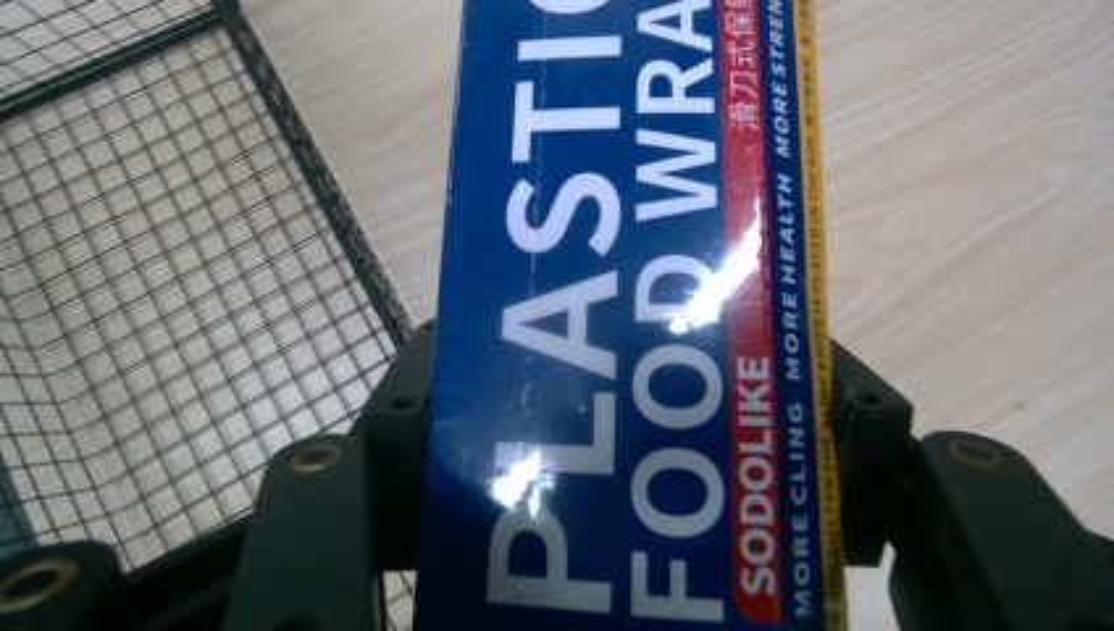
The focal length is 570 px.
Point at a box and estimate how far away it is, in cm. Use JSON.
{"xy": [631, 511], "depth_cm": 6.9}
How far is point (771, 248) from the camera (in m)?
0.076
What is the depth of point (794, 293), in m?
0.074
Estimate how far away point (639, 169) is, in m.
0.078
